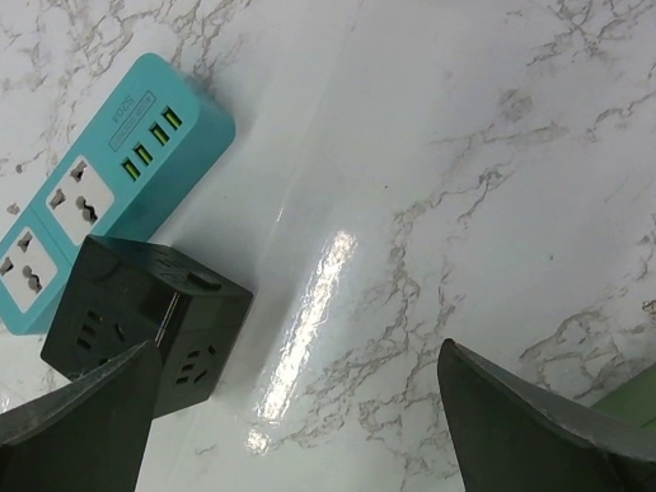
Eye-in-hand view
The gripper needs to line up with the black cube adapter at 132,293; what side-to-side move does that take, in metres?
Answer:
Approximately 0.065 m left.
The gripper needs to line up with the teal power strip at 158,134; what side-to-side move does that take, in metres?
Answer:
Approximately 0.064 m left.
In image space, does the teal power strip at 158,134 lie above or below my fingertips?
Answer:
The teal power strip at 158,134 appears above the fingertips in the photo.
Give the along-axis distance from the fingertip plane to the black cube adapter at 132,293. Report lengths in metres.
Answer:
I'd say 0.044 m.
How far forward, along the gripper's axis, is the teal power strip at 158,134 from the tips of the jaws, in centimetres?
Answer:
Something like 12.0 cm.
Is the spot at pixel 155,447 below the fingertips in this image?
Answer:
Yes.
